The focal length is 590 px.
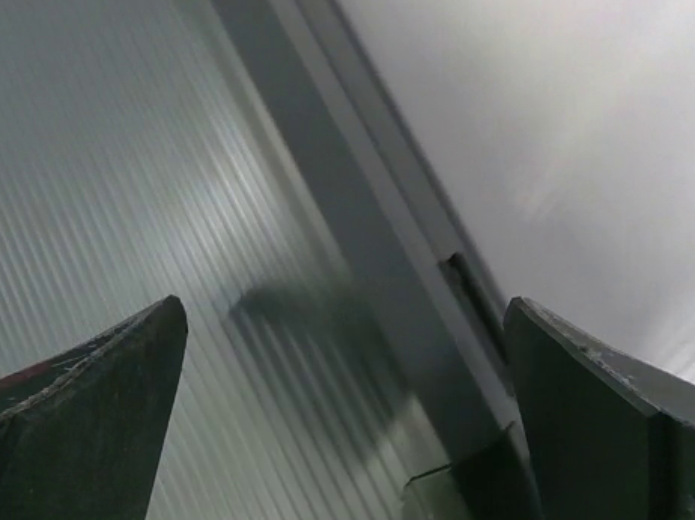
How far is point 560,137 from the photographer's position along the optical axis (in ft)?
0.68

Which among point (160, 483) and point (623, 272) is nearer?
point (160, 483)

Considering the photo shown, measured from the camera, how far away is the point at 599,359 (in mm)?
103

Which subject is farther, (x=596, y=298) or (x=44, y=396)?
(x=596, y=298)

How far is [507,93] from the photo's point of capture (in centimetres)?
21.2

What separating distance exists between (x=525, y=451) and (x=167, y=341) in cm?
8.5

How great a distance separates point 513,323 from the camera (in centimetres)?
14.5

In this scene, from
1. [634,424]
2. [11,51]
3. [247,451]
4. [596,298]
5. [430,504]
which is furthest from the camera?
[596,298]

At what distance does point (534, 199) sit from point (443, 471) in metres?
0.12

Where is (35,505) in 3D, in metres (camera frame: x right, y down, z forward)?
(-0.042, 0.033, 0.081)

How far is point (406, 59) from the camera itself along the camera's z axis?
0.748ft

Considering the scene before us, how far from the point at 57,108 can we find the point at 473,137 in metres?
0.14

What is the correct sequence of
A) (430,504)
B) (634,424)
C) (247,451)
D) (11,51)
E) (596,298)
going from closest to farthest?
(634,424) < (430,504) < (247,451) < (11,51) < (596,298)

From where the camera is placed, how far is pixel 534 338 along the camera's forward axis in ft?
0.42

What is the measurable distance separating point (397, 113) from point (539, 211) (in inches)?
2.65

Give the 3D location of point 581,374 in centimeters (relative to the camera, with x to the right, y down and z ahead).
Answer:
(4.1, 2.0, 10.2)

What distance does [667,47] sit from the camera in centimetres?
18.9

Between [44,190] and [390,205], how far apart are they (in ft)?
0.36

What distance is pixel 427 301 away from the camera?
0.14 metres

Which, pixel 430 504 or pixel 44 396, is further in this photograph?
pixel 430 504

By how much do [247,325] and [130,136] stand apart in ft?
0.21

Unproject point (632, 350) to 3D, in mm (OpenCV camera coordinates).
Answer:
(99, 31, 202)

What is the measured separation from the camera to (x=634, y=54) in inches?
7.60
